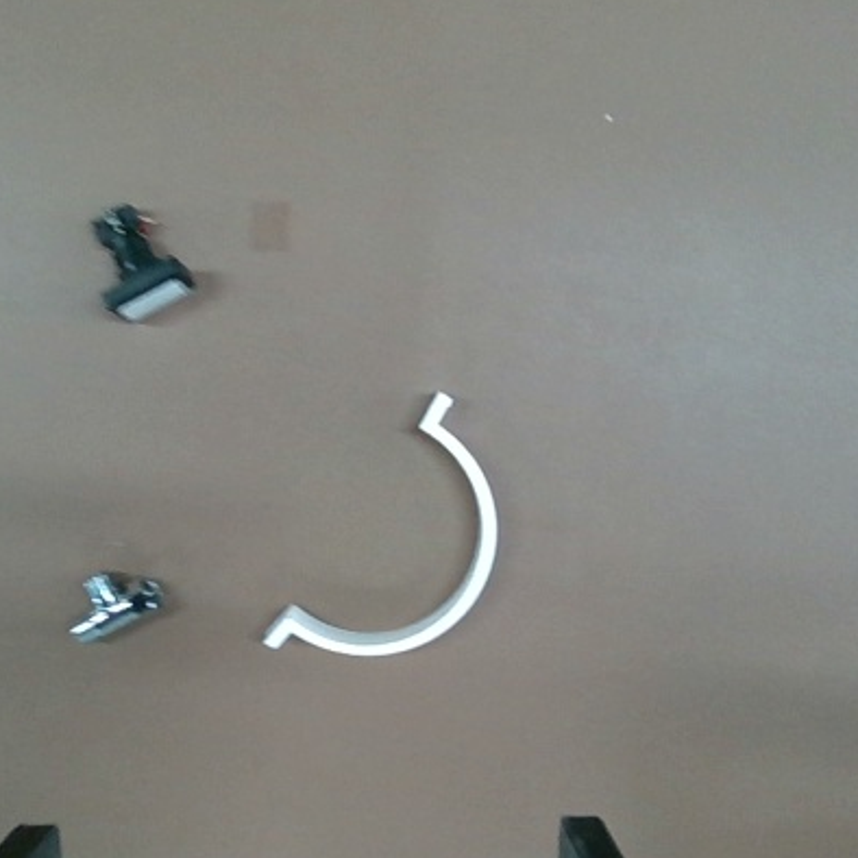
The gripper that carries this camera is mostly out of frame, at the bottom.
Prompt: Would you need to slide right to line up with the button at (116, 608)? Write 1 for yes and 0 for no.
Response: 0

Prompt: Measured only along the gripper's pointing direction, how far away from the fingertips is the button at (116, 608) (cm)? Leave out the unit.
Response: 38.1

